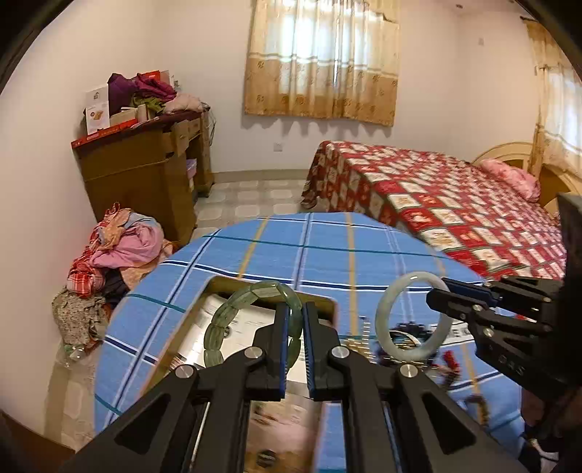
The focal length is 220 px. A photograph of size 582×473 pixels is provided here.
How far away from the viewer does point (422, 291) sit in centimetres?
29.1

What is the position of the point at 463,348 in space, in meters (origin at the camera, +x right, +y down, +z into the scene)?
(0.226, 0.129, 0.212)

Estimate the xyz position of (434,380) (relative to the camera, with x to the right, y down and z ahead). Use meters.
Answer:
(0.161, 0.147, 0.187)

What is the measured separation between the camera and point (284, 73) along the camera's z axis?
5.009ft

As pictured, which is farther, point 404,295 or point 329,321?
point 404,295

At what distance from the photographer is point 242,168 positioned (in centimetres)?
212.9

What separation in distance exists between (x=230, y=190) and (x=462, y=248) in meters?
1.96

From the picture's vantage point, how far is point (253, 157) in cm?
207.4

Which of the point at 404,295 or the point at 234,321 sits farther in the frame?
the point at 404,295

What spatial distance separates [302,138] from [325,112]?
35.5cm

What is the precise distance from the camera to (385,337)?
0.510 feet

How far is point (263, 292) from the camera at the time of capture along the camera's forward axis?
0.13 meters

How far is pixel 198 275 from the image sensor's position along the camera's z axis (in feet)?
0.98

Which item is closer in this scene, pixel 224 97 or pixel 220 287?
pixel 220 287

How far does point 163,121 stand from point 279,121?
1358mm

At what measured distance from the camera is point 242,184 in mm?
2133

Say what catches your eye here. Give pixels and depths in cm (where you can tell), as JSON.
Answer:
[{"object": "bangle", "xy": [385, 309]}, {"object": "green segmented bracelet", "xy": [232, 309]}, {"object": "open tin box", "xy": [225, 282], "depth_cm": 25.5}]

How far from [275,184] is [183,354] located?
2113mm
